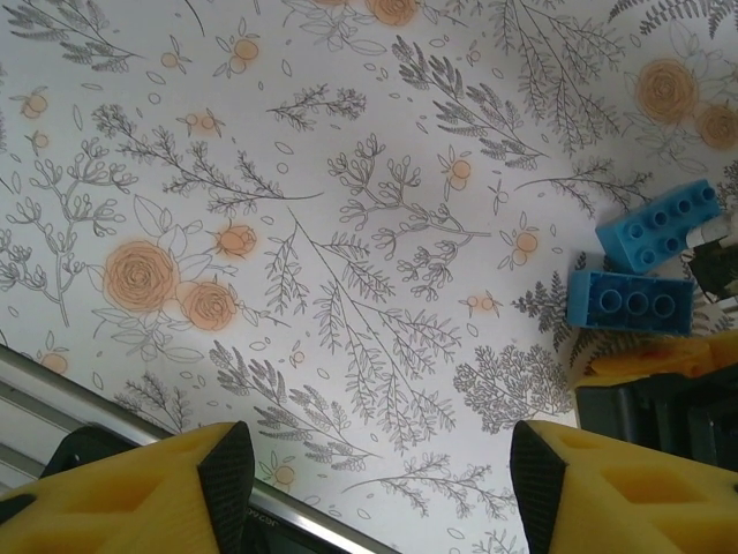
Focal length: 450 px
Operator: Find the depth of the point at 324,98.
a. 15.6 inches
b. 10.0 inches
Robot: b. 10.0 inches
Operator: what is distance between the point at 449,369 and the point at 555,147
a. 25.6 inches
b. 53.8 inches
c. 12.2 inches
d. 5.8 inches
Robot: d. 5.8 inches
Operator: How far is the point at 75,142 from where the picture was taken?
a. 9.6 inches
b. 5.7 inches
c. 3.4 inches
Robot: a. 9.6 inches
